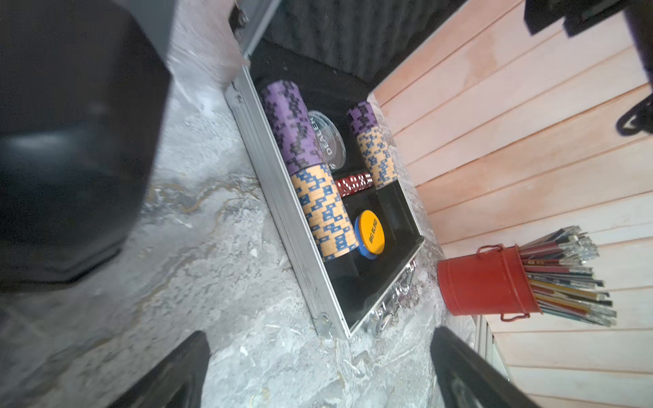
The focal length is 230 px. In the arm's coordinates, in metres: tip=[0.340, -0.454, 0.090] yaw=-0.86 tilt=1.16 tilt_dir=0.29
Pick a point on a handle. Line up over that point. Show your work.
Handle: pixel (527, 315)
Where the gripper would land: (241, 341)
Error right in the image ≈ 0.391 m
Error up in the image ≈ 0.036 m
Image right, in the arm's axes = (cos(yaw), sin(yaw)) = (cos(-0.86), sin(-0.86)) = (0.652, -0.758)
Image up, in the arm's axes = (-sin(yaw), cos(yaw)) = (0.758, 0.652)
Move = error right × image right + error up × image up = 0.391 × (0.652, -0.758) + 0.036 × (0.758, 0.652) = (0.282, -0.273) m
New position = tip + move = (0.340, -0.454) + (0.282, -0.273) = (0.622, -0.727) m
Length of the move = √(0.282² + (-0.273)²) = 0.392 m
Already lined up (within 0.02 m)? 0.392 ≥ 0.02, so no
